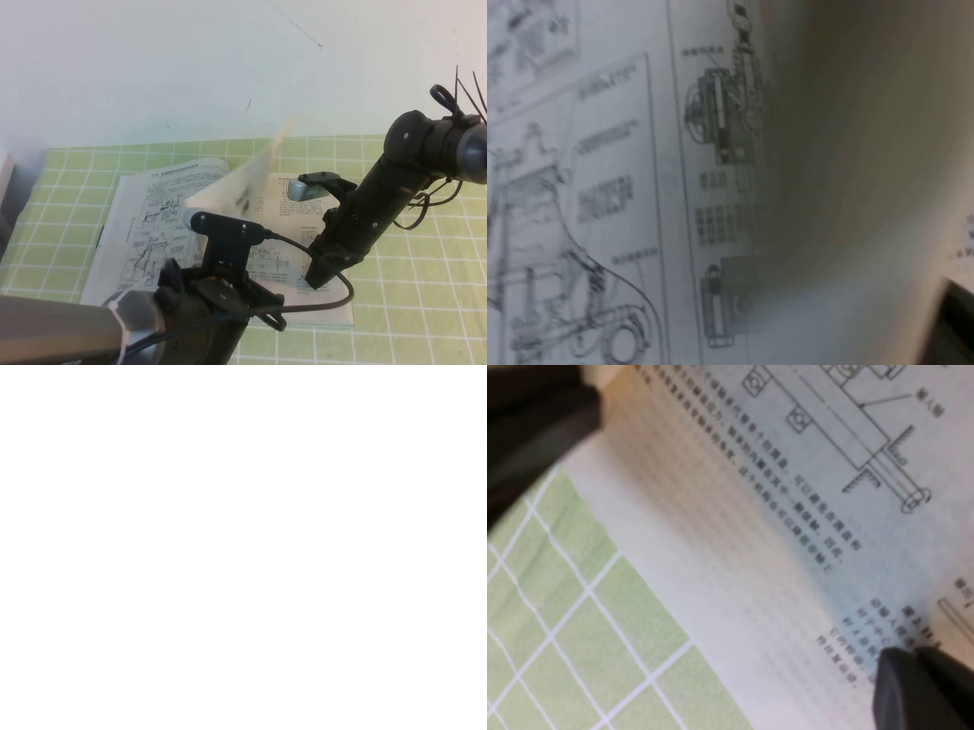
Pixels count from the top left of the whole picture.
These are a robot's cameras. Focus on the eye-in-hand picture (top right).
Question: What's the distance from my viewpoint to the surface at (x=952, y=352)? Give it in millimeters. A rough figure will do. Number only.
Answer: 75

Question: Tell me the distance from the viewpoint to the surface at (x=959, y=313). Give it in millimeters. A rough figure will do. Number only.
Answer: 89

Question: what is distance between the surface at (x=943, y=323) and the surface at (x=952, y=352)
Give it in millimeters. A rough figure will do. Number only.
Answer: 12

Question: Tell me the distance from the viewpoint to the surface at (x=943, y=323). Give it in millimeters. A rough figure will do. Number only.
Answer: 87

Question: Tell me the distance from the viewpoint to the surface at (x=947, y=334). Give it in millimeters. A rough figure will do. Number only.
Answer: 82

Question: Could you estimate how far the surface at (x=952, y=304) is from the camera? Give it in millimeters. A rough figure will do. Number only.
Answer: 92

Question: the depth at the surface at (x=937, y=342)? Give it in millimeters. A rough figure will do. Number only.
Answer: 79

